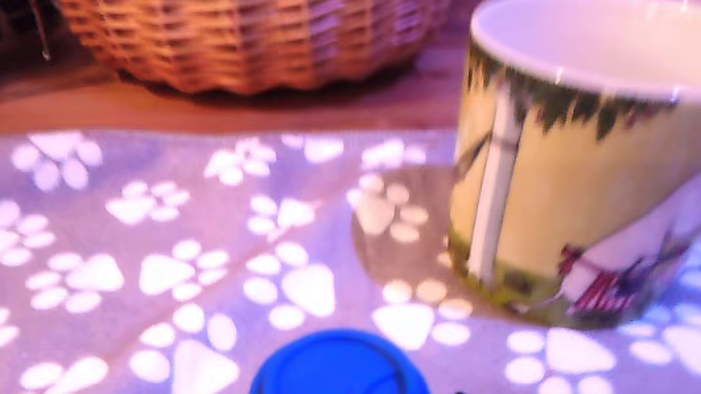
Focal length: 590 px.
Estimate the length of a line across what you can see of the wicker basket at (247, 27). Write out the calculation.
True size: about 19.5 cm
Edges: (70, 27), (437, 27)
Size in pixels = 437 - 70 = 367 px
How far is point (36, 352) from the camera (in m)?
0.18
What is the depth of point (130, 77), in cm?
35.0
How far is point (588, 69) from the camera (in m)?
0.20
